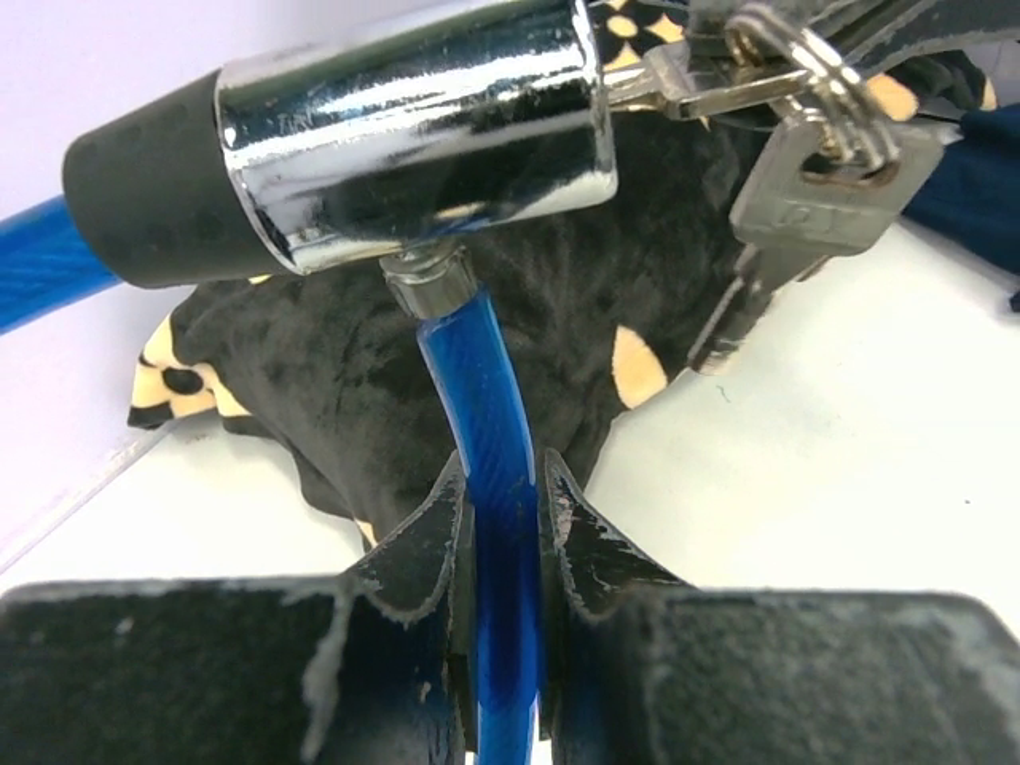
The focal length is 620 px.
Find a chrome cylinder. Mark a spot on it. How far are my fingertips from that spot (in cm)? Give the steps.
Where the fingertips would meet: at (509, 461), depth ~ 14.9 cm
Chrome cylinder: at (448, 120), depth ~ 6.7 cm
Forward = object depth - fingertip depth = 6.7 - 14.9 = -8.2 cm
Right of the fingertips ~ -0.5 cm
Down from the fingertips ~ -4.8 cm
Distance = sqrt(forward**2 + right**2 + down**2) = sqrt((-8.2)**2 + (-0.5)**2 + (-4.8)**2) = 9.5 cm
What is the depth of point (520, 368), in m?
0.36
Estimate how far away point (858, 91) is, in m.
0.07
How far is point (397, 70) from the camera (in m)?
0.07
